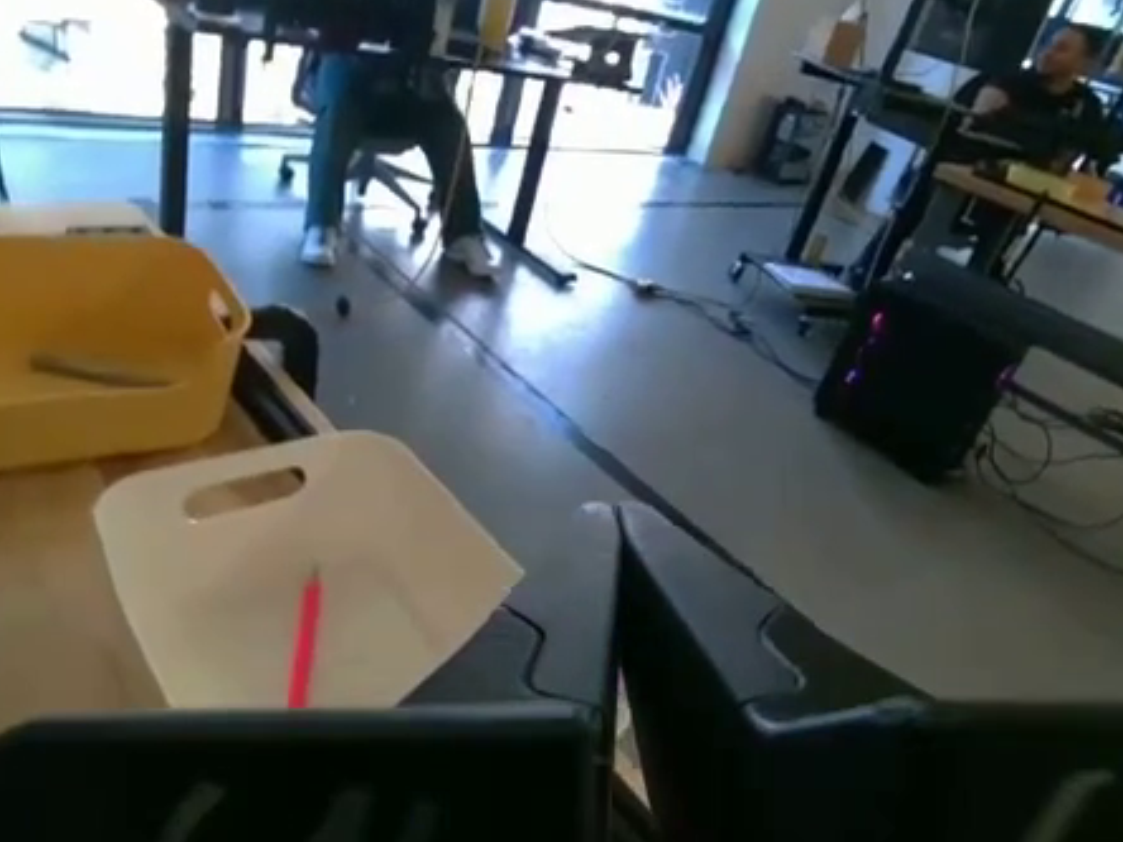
Width-wise, the black computer tower at pixel <916, 380> comes in at 50 cm.
In this photo, of the black computer tower at pixel <916, 380> and the yellow bin at pixel <6, 352>, the one closer to the camera is the yellow bin.
From the viewpoint of this photo, the pink pencil at pixel <304, 661> is 37 cm away.
